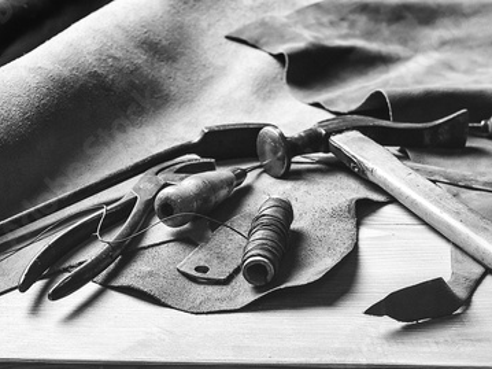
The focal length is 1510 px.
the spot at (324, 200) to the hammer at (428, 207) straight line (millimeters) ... 85
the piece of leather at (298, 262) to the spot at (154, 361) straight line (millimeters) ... 143
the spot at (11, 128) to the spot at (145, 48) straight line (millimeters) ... 206
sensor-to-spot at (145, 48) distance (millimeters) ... 1281
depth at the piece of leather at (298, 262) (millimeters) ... 1004
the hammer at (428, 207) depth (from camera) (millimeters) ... 1044
